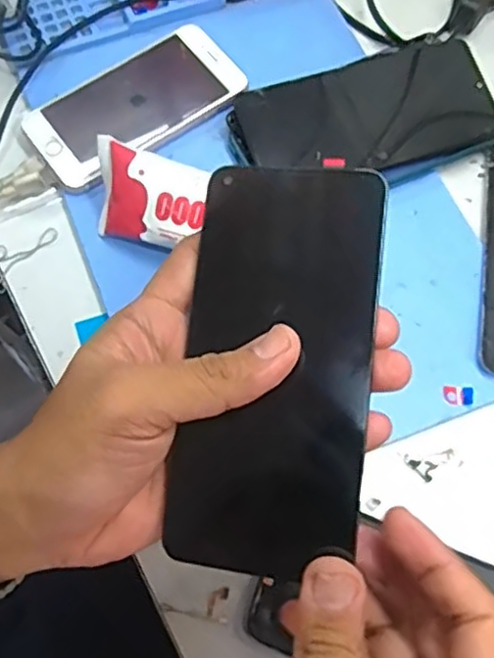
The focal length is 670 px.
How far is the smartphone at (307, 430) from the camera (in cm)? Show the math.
Edge pixels: (297, 169), (255, 575)
Physical size across the line of sight ≈ 16.2 cm
Size in the image = √((297 - 255)² + (575 - 169)²) = 408 px
Distance = focal length × physical size / size in the image = 670 × 16.2 / 408 = 26.6 cm
